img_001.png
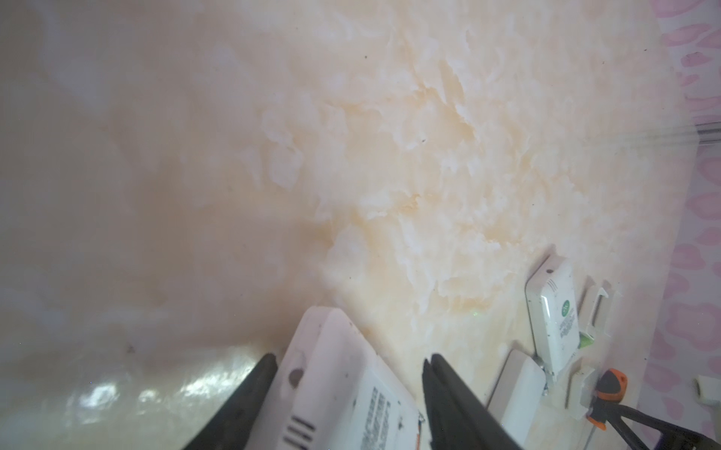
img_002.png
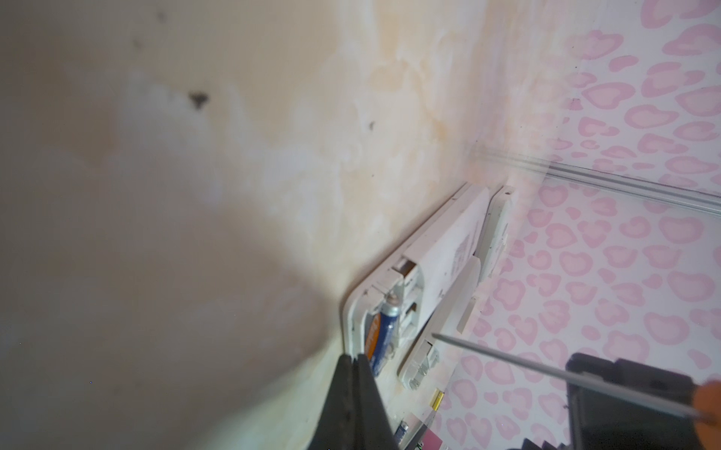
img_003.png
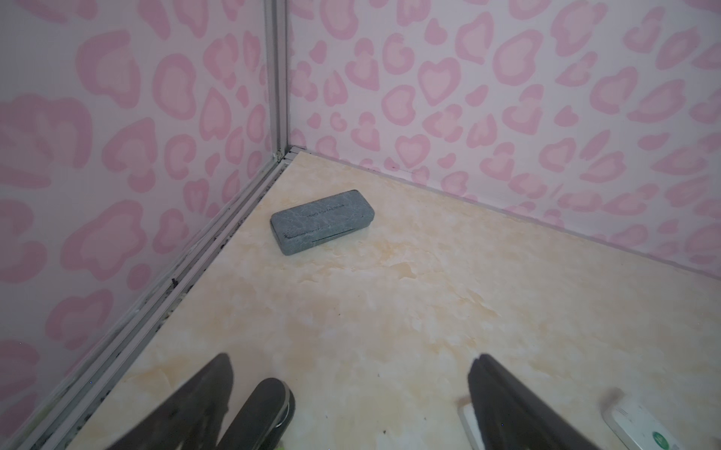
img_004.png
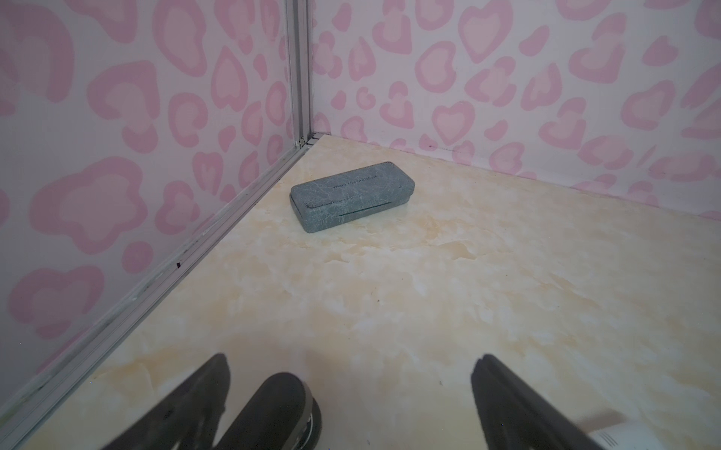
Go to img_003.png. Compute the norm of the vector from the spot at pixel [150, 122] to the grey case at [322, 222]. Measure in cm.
24
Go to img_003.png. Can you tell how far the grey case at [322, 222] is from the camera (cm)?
39
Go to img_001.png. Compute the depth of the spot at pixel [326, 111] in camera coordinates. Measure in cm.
11
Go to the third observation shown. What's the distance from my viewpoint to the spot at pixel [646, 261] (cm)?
51
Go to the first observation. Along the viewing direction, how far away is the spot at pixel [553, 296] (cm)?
22
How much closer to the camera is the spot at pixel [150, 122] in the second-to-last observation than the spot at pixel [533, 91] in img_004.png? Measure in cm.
11
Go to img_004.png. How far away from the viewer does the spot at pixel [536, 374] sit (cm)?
21
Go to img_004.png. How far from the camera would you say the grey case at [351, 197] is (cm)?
31
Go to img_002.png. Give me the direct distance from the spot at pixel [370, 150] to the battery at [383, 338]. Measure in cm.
7
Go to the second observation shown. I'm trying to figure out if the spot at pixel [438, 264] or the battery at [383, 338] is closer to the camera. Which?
battery at [383, 338]
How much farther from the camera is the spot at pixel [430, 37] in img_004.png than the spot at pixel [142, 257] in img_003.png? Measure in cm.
8
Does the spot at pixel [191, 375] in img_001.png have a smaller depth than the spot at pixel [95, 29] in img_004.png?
Yes.
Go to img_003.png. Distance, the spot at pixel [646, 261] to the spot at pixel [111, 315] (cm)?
91
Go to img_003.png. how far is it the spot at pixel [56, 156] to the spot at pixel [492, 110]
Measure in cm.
59
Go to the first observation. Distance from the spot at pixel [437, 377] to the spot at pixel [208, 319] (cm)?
9
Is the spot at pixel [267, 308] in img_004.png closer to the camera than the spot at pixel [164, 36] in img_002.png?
No.
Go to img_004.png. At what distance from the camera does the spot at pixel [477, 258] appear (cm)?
30
